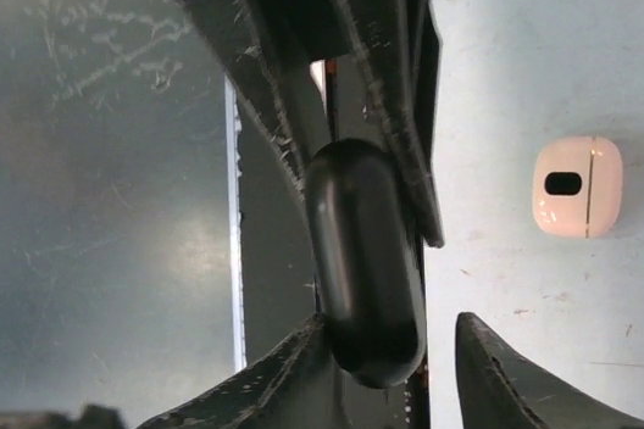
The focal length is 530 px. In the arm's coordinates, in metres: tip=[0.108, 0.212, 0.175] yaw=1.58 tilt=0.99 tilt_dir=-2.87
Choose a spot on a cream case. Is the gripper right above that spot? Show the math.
Cream case: at (576, 185)
Where the gripper would land: (392, 323)
Error right in the picture ≈ 0.045 m
Error up in the picture ≈ 0.063 m
Picture right, in the arm's axes = (cos(yaw), sin(yaw)) = (cos(1.58), sin(1.58)) = (-0.009, 1.000)
Picture up, in the arm's axes = (-sin(yaw), cos(yaw)) = (-1.000, -0.009)
Move = error right · picture right + error up · picture up = 0.045 · (-0.009, 1.000) + 0.063 · (-1.000, -0.009) = (-0.063, 0.044) m
Target = tip + move = (0.108, 0.212) + (-0.063, 0.044) = (0.045, 0.256) m
Distance to move = √((-0.063)² + 0.044²) = 0.077 m
Lined up (within 0.02 m)? 0.077 ≥ 0.02, so no
